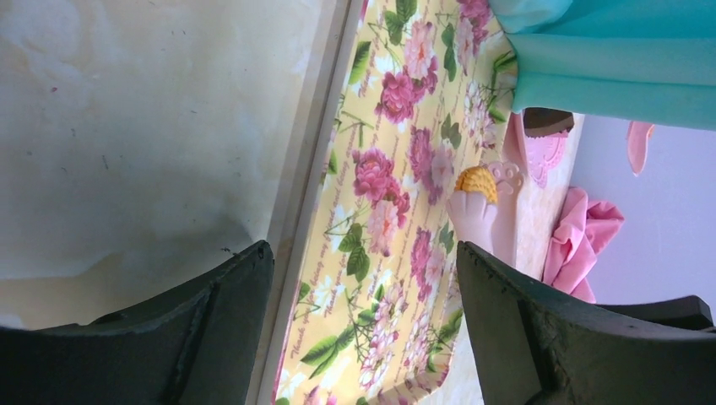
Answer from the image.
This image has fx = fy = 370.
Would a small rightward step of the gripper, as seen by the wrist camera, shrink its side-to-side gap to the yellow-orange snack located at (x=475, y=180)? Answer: Yes.
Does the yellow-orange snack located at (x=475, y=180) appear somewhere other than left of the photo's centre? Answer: Yes.
